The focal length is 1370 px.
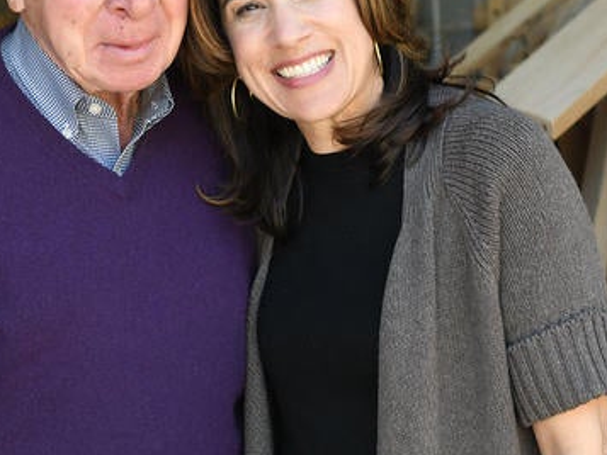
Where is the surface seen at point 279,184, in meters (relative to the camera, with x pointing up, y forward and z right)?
(0.06, 1.74, -0.03)

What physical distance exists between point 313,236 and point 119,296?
25 cm

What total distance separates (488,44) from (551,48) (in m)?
0.17

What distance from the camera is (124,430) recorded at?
1641 millimetres

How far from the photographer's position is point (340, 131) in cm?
166

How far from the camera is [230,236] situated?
177cm

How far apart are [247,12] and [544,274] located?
1.60 ft

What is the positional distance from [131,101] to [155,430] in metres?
0.43

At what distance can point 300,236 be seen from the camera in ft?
5.62

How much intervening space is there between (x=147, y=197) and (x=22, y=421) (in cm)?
32

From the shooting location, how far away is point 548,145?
152 centimetres

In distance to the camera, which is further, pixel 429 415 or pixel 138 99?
pixel 138 99

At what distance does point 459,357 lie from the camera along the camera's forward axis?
153cm

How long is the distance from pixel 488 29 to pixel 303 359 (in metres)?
0.90

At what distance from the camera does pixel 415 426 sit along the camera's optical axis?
152 cm

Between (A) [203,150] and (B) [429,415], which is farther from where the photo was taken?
(A) [203,150]

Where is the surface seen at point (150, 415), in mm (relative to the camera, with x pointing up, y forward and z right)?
(-229, 1656, -187)

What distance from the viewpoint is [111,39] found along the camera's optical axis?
5.47ft

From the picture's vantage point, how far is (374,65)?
169 centimetres

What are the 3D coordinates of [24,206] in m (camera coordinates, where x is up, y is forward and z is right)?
(0.03, 1.64, -0.34)
